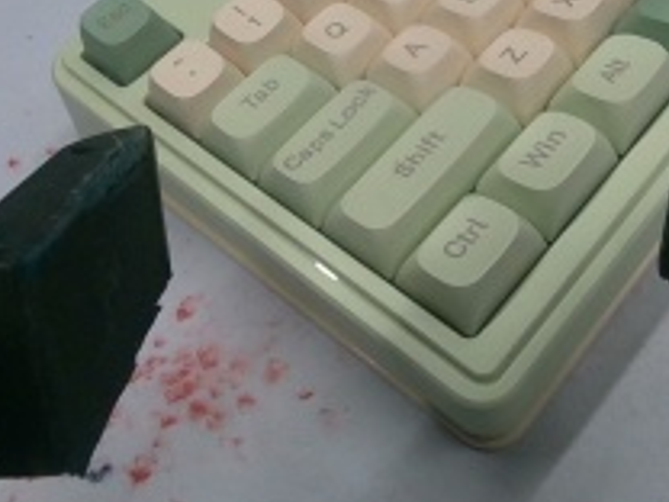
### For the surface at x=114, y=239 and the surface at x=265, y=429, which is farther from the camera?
the surface at x=265, y=429

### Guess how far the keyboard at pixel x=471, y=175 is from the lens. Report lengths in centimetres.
13.1 cm

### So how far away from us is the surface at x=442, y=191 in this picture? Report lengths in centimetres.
12.8 cm

